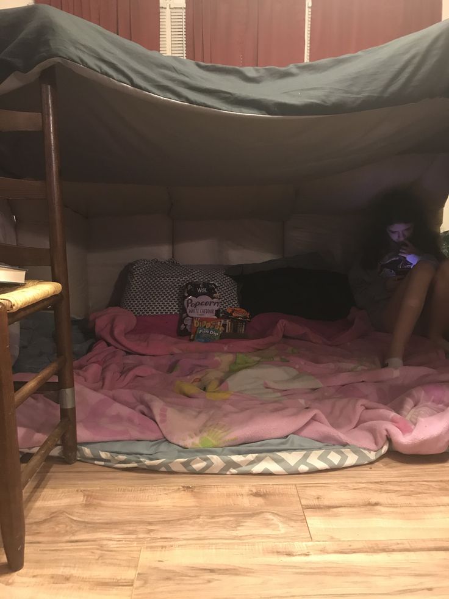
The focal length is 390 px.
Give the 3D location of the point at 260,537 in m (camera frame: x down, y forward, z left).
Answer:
(0.38, 0.63, -0.06)

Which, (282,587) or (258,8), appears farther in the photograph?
(258,8)

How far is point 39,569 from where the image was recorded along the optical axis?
1.89ft

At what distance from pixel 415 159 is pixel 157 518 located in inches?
57.8

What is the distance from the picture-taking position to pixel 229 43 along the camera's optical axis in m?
2.12

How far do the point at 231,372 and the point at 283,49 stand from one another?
6.19 ft

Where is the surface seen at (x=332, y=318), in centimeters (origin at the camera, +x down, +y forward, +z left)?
(8, 163, -45)

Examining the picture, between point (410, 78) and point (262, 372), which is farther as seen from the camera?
point (262, 372)

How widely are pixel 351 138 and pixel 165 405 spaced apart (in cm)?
88

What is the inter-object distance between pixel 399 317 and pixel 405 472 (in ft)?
1.76

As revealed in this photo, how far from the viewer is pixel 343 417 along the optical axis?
0.90 meters

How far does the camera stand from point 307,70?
0.89 m

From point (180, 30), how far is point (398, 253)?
1712 mm

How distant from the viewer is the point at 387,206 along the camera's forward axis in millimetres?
1613

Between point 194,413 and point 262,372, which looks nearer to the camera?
point 194,413

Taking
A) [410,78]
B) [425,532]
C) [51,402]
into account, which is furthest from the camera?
[51,402]

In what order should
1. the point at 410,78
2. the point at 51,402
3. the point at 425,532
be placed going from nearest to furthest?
the point at 425,532 < the point at 410,78 < the point at 51,402

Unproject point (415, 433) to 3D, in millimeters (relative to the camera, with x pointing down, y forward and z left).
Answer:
(281, 816, -400)

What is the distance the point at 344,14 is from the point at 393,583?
2536 millimetres

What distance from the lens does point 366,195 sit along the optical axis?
1.63 meters

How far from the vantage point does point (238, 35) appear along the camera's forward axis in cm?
212

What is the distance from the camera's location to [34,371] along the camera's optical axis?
1155 millimetres

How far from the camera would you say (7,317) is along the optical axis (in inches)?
21.7
